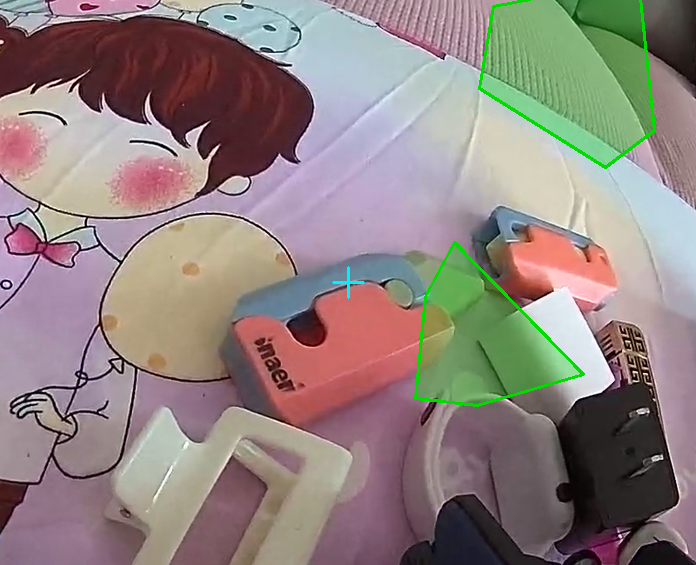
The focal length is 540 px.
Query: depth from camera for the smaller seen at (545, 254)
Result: Roughly 213 millimetres.
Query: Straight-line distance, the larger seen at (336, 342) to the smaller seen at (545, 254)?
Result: ~109 millimetres
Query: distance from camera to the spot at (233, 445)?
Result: 118 millimetres from the camera.
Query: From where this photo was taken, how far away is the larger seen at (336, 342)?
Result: The depth is 152 millimetres.
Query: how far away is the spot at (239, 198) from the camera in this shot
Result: About 190 millimetres from the camera.
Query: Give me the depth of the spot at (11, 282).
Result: Estimated at 142 millimetres.
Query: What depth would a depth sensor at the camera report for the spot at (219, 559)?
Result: 120 millimetres, roughly.
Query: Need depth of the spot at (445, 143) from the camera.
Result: That's 263 millimetres.
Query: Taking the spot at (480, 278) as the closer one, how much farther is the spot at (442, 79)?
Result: 110 millimetres, approximately.
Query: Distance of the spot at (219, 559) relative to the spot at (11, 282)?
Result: Roughly 105 millimetres in a straight line.
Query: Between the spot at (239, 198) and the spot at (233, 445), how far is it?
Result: About 101 millimetres.
